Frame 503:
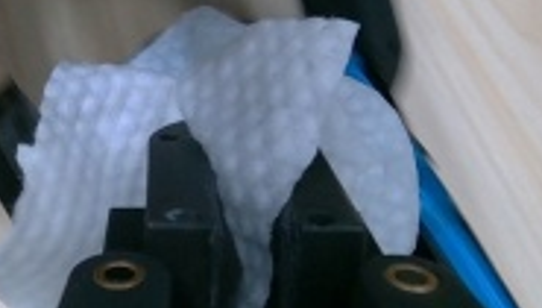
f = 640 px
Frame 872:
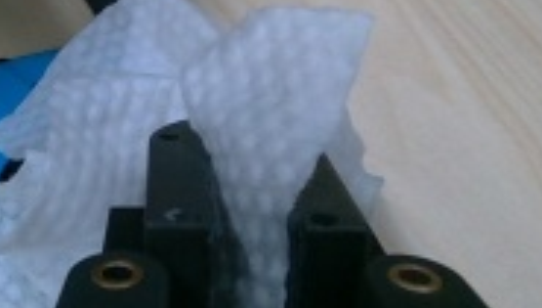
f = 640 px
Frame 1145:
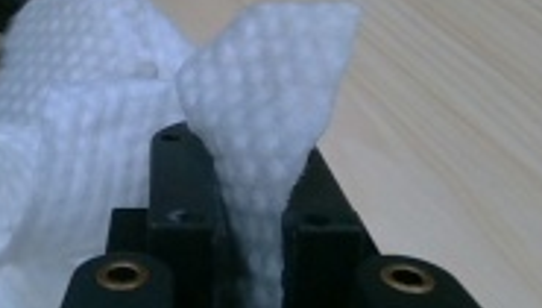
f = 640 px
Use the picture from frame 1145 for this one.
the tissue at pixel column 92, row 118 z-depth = 0.100 metres
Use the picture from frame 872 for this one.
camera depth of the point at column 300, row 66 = 0.089 metres
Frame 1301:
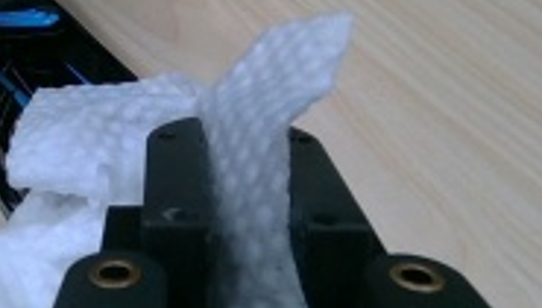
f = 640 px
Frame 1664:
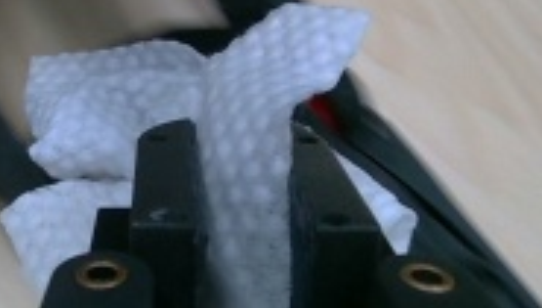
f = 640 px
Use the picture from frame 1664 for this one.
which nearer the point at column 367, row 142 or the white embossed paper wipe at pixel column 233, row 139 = the white embossed paper wipe at pixel column 233, row 139
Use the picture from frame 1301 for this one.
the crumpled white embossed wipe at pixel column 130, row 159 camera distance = 0.096 metres
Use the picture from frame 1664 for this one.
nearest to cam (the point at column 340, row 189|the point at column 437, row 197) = the point at column 340, row 189
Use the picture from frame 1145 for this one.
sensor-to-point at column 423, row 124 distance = 0.225 metres
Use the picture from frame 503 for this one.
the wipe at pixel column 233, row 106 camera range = 0.086 metres
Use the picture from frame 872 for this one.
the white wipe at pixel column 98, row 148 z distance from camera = 0.098 metres
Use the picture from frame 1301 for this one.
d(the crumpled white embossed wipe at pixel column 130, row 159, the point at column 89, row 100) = 0.016 metres
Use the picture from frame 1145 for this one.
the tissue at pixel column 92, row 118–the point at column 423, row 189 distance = 0.134 metres
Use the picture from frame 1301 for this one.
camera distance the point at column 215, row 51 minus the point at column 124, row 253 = 0.169 metres
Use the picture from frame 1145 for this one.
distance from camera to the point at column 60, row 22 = 0.126 metres
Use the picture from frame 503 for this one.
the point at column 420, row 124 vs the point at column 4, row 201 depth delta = 0.045 metres
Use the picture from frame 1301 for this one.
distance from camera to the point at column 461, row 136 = 0.226 metres
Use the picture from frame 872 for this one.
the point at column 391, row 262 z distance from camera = 0.073 metres
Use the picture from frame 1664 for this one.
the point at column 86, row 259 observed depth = 0.068 metres
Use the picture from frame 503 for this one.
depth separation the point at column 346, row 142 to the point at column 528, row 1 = 0.085 metres
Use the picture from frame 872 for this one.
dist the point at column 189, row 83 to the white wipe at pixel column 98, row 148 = 0.018 metres
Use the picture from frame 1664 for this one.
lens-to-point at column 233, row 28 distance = 0.162 metres
